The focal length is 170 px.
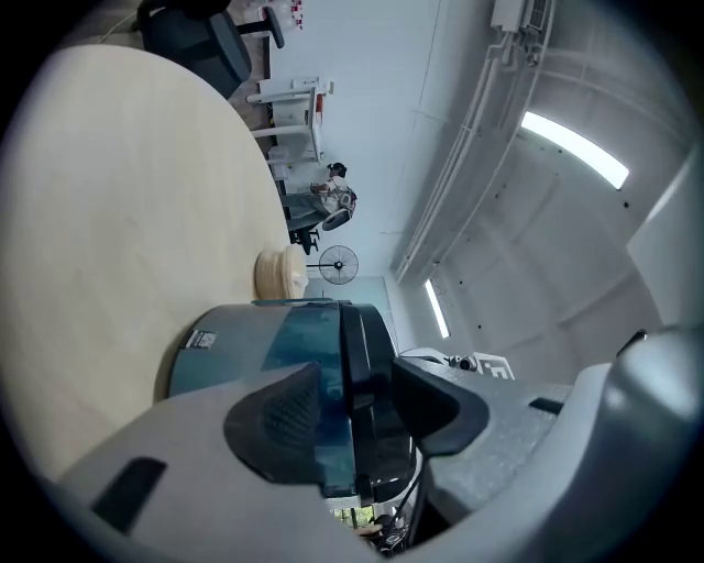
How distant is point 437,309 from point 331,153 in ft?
10.95

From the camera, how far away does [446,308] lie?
3.81 meters

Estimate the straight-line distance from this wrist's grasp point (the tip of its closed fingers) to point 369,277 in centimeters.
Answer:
470.2

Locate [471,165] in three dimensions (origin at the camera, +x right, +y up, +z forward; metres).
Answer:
(2.134, 2.072, 2.282)

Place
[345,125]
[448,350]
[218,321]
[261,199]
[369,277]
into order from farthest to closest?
[369,277], [448,350], [345,125], [261,199], [218,321]

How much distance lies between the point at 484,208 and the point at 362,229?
2607 millimetres

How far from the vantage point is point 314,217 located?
245.8 cm

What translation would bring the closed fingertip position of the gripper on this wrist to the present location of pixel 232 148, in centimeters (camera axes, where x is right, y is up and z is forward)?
(-22.7, 29.0, 10.3)

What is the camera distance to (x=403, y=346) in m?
3.75

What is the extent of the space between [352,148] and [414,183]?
4.410 ft

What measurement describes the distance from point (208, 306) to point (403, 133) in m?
3.20

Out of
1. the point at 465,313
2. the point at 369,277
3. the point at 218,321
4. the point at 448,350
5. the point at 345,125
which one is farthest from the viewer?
the point at 369,277

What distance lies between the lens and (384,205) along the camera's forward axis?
10.529 ft

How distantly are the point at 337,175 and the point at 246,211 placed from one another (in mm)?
2710

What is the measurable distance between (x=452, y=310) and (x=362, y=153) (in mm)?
3790

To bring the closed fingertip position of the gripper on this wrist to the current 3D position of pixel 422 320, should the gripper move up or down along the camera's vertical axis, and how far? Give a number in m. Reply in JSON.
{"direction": "down", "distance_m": 1.051}

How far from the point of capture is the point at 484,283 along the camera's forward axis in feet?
9.24

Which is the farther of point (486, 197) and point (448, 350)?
point (448, 350)

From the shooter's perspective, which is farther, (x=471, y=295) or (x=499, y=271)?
(x=471, y=295)

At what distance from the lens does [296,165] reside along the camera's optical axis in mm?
2344

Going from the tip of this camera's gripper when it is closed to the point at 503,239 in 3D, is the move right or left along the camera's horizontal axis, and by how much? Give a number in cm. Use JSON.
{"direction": "right", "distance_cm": 259.8}

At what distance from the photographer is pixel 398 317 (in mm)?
4178

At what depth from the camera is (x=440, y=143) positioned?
2.20 meters

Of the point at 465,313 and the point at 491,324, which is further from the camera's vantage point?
the point at 465,313

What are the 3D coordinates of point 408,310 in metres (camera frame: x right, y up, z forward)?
(1.480, -0.846, 4.305)

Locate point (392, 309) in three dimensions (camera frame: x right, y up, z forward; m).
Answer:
(1.018, -0.802, 4.288)

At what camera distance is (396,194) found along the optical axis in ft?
9.91
